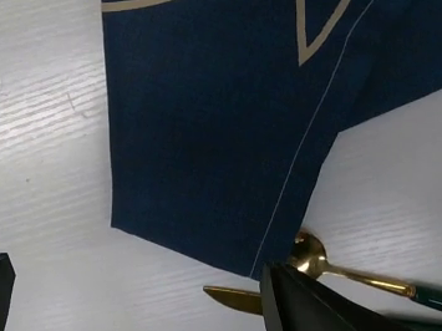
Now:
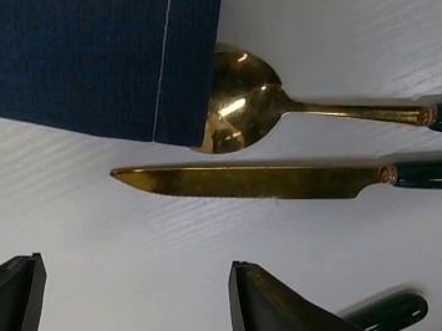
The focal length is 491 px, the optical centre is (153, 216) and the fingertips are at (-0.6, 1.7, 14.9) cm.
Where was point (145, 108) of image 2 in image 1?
[249, 256]
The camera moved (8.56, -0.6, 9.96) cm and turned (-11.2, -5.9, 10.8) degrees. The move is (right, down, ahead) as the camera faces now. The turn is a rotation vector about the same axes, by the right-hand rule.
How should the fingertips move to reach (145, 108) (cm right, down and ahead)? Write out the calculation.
In image 1: (249, 256)
Lens distortion: small
Corrected for the turn = (249, 256) rotated by (11.2, 5.9, -10.8) degrees = (300, 136)
Parallax in x = 300 - 145 = 155 px
Pixels from centre = 300 - 153 = 147 px
Depth = (focal length · move right - pixels from centre · move ahead) / parallax = (491 · 8.56 - 147 · 9.96) / 155 = (4202.96 - 1464.12) / 155 = 2738.84 / 155 = 17.7 cm
Right of the camera = (x - centre x) · depth / focal length = (145 - 153) · 17.7 / 491 = -0.3 cm
Down from the camera = (y - centre y) · depth / focal length = (108 - 216) · 17.7 / 491 = -3.9 cm
Offset = (right, down, depth) - fingertips = (-0.3, -3.9, 17.7) - (-0.6, 1.7, 14.9) = (0.3, -5.6, 2.8) cm
Would the fingertips close on that exact spot? no
